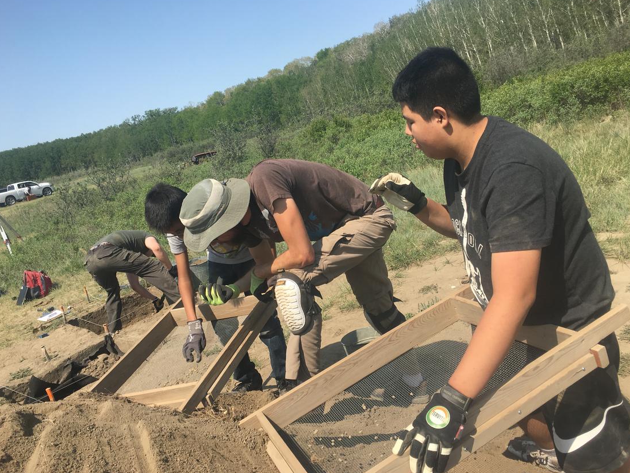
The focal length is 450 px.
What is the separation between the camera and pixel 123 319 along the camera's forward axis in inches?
277

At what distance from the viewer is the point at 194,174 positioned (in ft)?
87.9

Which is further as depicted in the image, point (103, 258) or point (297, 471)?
point (103, 258)

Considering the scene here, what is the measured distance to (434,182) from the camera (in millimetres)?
8023

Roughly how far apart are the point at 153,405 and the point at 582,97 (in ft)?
42.6

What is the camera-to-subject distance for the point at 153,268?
18.4ft

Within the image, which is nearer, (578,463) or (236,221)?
(578,463)

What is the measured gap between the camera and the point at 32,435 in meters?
1.83

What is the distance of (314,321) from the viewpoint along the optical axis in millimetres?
2556

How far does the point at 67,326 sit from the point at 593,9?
34838mm

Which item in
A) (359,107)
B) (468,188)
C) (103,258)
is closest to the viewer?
(468,188)

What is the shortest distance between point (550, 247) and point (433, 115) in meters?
0.58

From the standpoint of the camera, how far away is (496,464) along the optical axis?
232 cm

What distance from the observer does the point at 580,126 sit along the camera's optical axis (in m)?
9.69

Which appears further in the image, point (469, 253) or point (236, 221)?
point (236, 221)

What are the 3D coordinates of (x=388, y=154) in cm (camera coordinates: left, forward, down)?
(-223, 1381, -249)

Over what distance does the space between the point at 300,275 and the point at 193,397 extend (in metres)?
0.85

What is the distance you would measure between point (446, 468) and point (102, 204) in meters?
22.3

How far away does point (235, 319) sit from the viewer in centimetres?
442

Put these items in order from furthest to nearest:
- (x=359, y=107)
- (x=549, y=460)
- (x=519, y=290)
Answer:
(x=359, y=107) → (x=549, y=460) → (x=519, y=290)

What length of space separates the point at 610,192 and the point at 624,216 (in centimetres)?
74

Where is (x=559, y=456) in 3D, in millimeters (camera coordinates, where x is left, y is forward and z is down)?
(-884, 1640, 794)

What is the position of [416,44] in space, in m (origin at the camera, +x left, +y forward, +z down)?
(-10.15, 45.14, -19.07)
